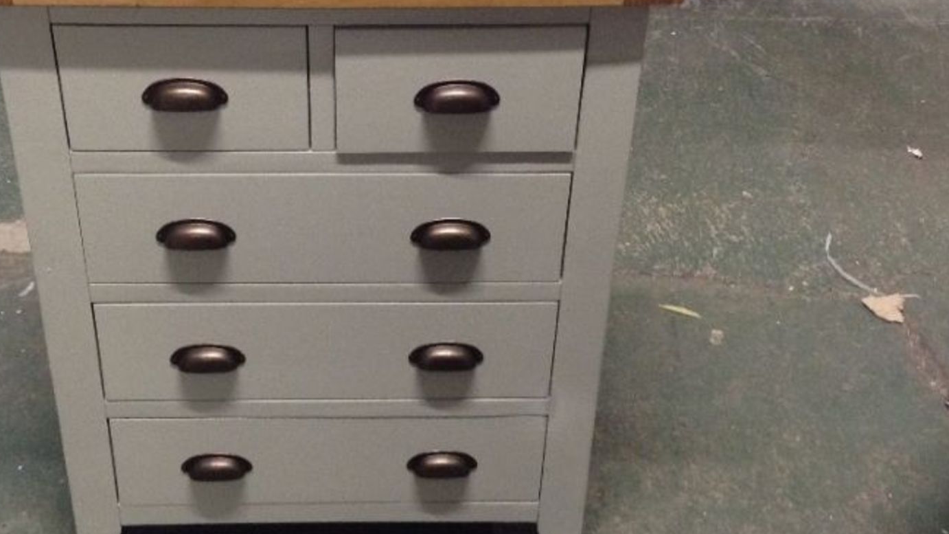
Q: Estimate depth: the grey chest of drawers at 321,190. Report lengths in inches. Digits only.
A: 87.8
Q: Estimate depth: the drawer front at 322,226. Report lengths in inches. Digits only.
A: 89.0
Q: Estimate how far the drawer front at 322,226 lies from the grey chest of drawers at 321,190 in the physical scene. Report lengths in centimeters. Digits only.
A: 5.4
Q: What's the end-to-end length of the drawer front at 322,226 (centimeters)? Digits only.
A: 61.3
